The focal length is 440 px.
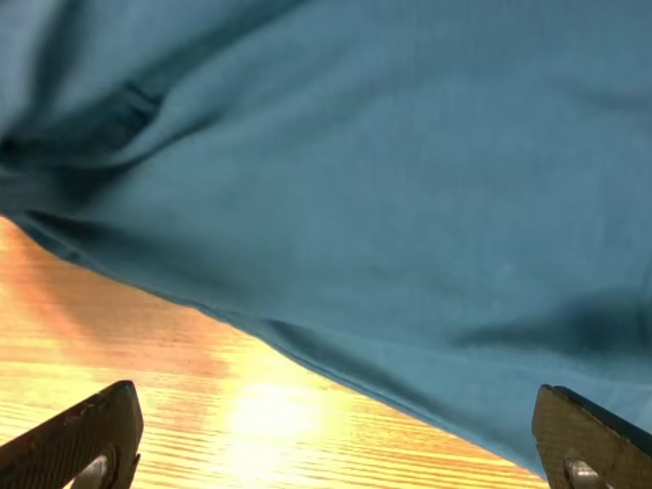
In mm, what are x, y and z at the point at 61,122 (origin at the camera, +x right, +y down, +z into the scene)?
(-157, -73, 268)

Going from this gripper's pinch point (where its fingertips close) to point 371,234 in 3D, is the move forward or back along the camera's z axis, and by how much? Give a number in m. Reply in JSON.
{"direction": "forward", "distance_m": 0.163}

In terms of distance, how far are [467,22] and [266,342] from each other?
0.726 feet

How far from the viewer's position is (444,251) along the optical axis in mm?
248

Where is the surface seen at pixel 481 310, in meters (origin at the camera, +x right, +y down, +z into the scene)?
(0.090, 0.038, 0.250)

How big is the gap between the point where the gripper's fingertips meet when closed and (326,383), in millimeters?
199

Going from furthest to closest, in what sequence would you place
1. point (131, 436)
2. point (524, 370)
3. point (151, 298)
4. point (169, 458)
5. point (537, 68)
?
point (169, 458) → point (151, 298) → point (524, 370) → point (537, 68) → point (131, 436)

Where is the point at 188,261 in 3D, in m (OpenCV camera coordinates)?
(-0.090, 0.011, 0.292)

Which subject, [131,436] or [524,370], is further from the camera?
[524,370]

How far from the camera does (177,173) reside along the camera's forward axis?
0.923ft

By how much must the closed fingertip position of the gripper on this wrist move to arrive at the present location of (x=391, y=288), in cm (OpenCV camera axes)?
(3.5, -0.8, 16.6)

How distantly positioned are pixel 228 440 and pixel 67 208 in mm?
193

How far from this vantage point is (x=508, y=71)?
221mm

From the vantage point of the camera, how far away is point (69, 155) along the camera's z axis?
0.928 ft

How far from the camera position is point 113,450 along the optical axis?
0.277 feet

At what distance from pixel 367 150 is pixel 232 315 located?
138mm

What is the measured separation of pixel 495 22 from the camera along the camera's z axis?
218 mm

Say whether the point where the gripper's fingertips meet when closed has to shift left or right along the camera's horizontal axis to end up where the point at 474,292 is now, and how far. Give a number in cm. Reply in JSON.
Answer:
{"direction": "right", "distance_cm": 8.1}

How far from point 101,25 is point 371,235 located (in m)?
0.19

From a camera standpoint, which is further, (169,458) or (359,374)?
(169,458)

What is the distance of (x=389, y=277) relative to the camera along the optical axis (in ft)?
0.85

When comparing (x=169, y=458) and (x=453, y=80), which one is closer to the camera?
(x=453, y=80)

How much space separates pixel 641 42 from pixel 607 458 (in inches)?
8.52

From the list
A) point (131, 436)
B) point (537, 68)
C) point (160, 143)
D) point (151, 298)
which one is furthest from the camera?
point (151, 298)

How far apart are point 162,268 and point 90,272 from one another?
0.197 ft

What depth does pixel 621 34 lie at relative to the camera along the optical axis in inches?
8.06

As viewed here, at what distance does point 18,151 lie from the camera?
27.6cm
